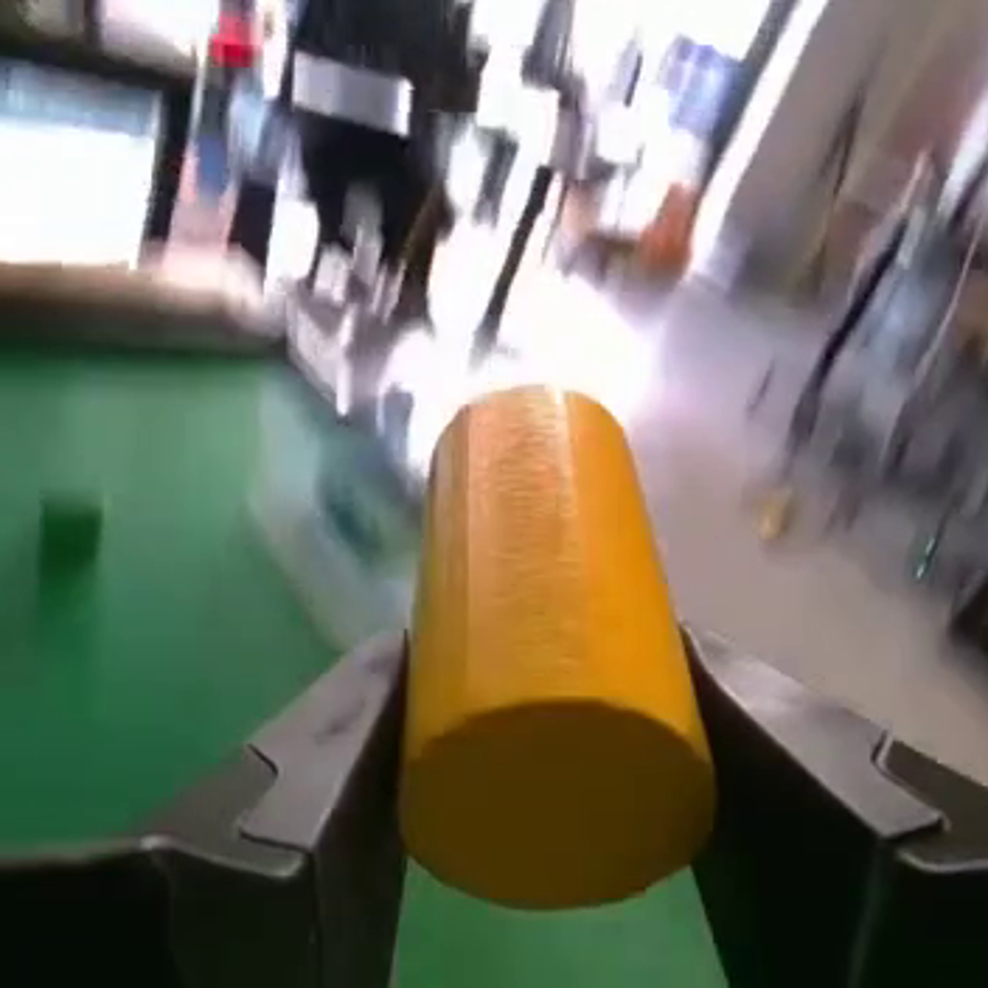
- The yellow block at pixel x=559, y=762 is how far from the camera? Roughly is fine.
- ~8 centimeters
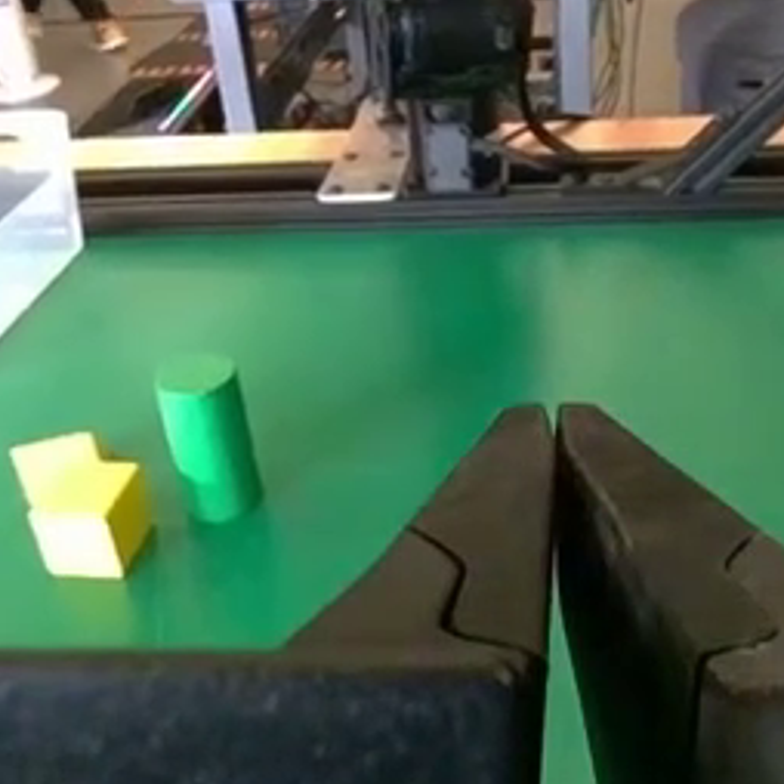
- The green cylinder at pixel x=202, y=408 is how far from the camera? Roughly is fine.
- ~36 centimeters
